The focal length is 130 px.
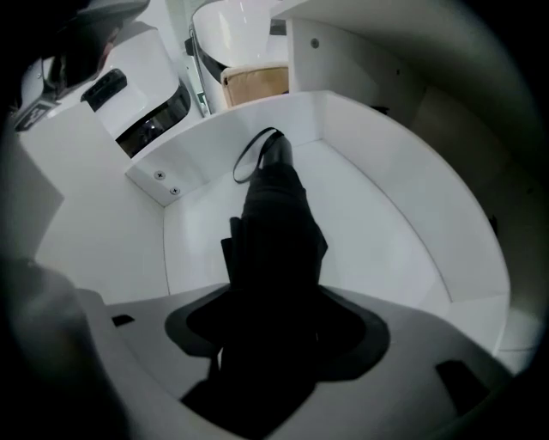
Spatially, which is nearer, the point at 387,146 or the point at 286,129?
the point at 387,146

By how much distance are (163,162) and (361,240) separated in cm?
24.7

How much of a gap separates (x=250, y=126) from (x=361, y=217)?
171 mm

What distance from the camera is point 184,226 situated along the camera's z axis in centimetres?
15.0

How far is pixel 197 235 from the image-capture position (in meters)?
0.14

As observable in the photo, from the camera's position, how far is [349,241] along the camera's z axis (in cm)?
12.5

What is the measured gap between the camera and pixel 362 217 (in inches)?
5.21

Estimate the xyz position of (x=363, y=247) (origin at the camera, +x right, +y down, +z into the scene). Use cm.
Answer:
(9.2, 2.8, 12.1)

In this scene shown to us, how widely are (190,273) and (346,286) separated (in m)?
0.17

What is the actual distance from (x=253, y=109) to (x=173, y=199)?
16.7 centimetres

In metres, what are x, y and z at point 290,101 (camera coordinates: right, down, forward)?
(0.018, -0.148, 0.128)

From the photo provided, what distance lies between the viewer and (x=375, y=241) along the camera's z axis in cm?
12.1

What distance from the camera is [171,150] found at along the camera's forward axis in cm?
11.5

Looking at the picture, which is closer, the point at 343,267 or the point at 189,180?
the point at 343,267

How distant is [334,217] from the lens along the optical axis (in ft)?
0.45

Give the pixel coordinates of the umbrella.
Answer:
(274, 215)

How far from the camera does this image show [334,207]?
0.14 metres

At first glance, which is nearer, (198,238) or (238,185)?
(198,238)
